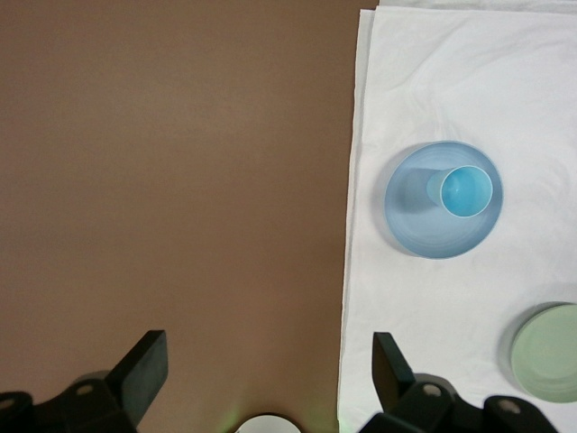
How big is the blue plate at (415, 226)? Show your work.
Physical size ≈ 21.4 cm
Edge pixels: (373, 199), (502, 199)
Apparent size = 502 − 373 = 129 px
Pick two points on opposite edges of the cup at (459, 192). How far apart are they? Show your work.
Physical size ≈ 7.6 cm
Edge pixels: (459, 166), (459, 216)
Apparent size = 216 − 166 = 50 px
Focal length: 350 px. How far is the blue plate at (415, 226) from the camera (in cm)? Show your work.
Depth = focal length × physical size ÷ apparent size = 350 × 21.4 ÷ 129 = 58.1 cm
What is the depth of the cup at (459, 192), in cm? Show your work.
Depth = focal length × physical size ÷ apparent size = 350 × 7.6 ÷ 50 = 53.2 cm
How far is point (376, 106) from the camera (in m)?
0.565
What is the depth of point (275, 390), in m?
0.670
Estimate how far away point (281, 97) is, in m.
0.567
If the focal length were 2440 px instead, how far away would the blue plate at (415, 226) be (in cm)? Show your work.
Depth = focal length × physical size ÷ apparent size = 2440 × 21.4 ÷ 129 = 404.8 cm
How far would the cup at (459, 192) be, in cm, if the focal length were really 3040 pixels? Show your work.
Depth = focal length × physical size ÷ apparent size = 3040 × 7.6 ÷ 50 = 462.1 cm
